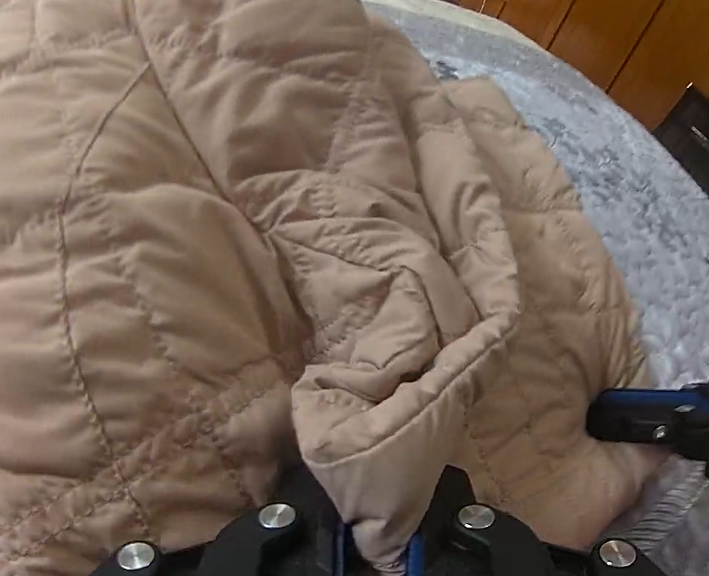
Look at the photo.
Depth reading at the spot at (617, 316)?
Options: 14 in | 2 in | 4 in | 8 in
8 in
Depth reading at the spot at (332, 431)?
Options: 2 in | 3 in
3 in
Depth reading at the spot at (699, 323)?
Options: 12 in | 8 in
12 in
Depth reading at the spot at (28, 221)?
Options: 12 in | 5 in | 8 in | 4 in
4 in
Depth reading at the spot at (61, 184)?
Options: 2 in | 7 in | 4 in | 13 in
4 in
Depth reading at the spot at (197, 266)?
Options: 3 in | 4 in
4 in
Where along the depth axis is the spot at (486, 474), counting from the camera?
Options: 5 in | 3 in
5 in
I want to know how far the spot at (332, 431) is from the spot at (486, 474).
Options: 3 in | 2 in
3 in
